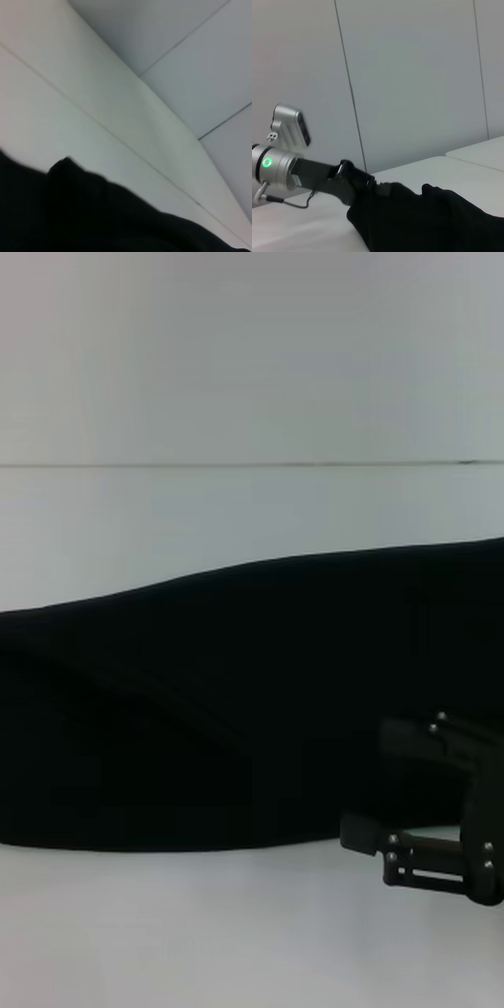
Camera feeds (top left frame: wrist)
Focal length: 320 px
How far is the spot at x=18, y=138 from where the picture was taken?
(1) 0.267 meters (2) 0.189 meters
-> 1
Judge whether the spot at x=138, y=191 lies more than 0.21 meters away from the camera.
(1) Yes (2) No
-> 1
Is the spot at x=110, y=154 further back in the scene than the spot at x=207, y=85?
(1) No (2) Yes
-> 1
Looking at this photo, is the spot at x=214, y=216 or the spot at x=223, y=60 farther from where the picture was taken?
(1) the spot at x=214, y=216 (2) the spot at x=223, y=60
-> 2
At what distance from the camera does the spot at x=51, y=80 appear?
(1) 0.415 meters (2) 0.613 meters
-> 1
